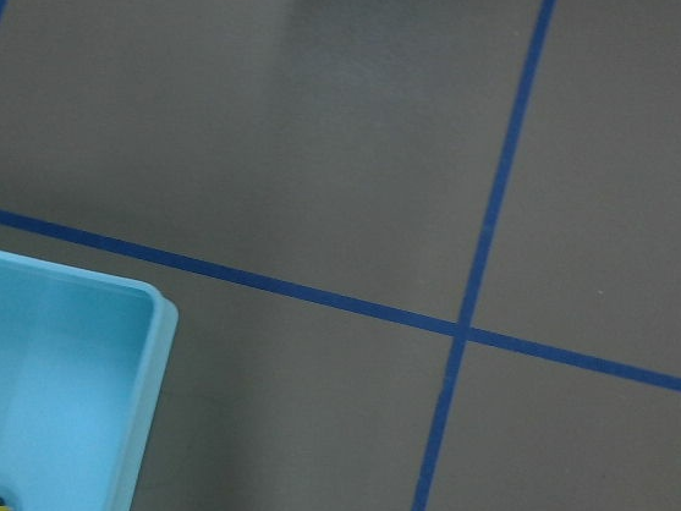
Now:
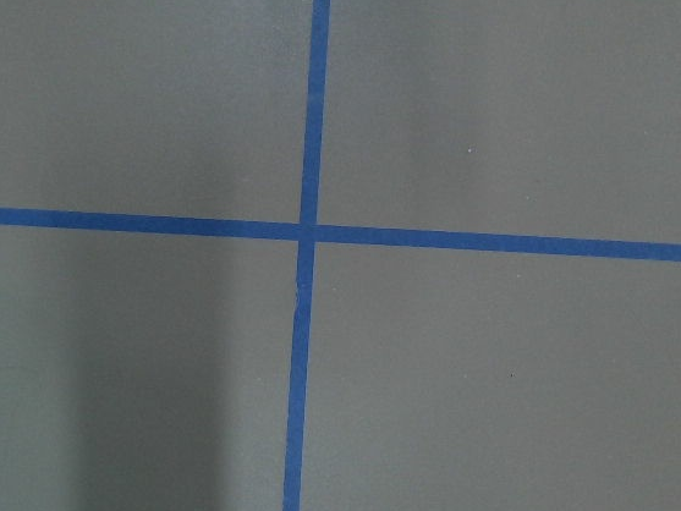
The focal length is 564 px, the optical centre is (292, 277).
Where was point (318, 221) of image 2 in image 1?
[471, 325]
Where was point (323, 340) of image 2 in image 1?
[459, 421]
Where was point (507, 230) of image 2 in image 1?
[618, 360]
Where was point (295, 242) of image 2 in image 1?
[451, 337]
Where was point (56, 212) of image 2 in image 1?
[267, 278]
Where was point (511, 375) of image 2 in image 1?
[603, 477]
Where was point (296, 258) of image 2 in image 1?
[450, 350]
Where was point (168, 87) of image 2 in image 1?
[374, 198]
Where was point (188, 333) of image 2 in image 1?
[353, 394]
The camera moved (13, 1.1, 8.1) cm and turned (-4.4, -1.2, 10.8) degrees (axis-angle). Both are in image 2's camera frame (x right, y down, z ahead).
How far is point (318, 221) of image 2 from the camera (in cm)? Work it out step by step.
Match in image 1: (471, 325)
Lens distortion: small
Without the rotation = (471, 325) rotated by (4.4, 1.2, -10.8) degrees = (486, 246)
Shift in x = 486 − 318 = 168 px
Pixels from centre = 486 − 292 = 194 px
Depth = (focal length × move right − pixels from centre × move ahead) / shift = (564 × 13 − 194 × 8.1) / 168 = (7332 − 1571.4) / 168 = 5760.6 / 168 = 34.3 cm
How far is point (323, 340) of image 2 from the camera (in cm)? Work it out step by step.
Match in image 1: (459, 421)
Lens distortion: small
Without the rotation = (459, 421) rotated by (4.4, 1.2, -10.8) degrees = (489, 342)
Shift in x = 489 − 323 = 166 px
Pixels from centre = 489 − 292 = 197 px
Depth = (focal length × move right − pixels from centre × move ahead) / shift = (564 × 13 − 197 × 8.1) / 166 = (7332 − 1595.7) / 166 = 5736.3 / 166 = 34.6 cm
